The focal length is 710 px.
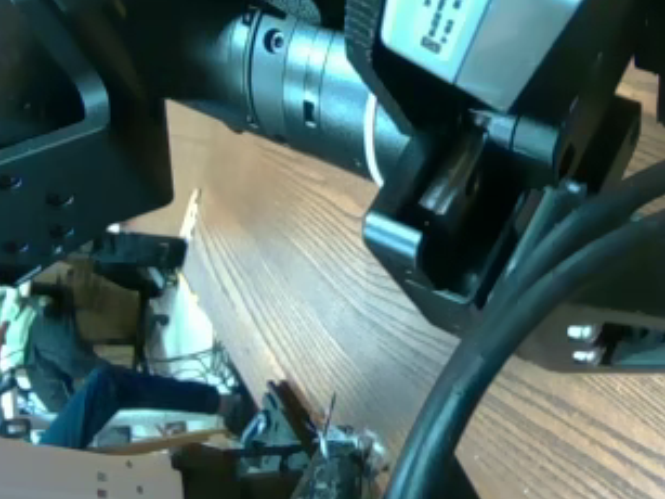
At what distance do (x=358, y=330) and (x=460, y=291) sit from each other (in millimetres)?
478

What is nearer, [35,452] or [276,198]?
[35,452]

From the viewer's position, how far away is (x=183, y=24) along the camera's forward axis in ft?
0.607

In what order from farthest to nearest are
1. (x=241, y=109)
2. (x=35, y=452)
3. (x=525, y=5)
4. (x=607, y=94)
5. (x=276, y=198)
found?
(x=276, y=198) > (x=35, y=452) > (x=241, y=109) > (x=607, y=94) > (x=525, y=5)

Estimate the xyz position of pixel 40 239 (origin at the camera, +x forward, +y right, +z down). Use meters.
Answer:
(0.208, -0.082, -0.003)

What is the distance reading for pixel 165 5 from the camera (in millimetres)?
183

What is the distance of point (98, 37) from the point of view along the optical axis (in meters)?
0.175

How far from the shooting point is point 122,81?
0.601 feet

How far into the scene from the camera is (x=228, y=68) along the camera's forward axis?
183 mm

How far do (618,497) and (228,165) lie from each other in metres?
0.714

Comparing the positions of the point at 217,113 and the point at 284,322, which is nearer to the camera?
the point at 217,113

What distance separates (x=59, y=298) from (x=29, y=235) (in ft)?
13.317

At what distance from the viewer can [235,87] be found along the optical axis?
18.4cm

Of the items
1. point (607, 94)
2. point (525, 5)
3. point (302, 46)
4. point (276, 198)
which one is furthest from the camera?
point (276, 198)

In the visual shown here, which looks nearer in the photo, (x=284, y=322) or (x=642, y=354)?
(x=642, y=354)

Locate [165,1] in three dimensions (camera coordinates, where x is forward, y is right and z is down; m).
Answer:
(0.182, -0.042, -0.064)

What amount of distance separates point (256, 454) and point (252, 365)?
0.188 metres

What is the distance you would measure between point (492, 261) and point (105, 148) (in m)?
0.101

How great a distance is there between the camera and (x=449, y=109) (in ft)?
0.459

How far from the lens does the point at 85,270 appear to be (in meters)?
4.127

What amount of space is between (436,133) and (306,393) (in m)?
0.576

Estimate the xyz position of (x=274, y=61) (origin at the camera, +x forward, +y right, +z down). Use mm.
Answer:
(174, -14, -46)

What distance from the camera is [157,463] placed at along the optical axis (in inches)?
19.89
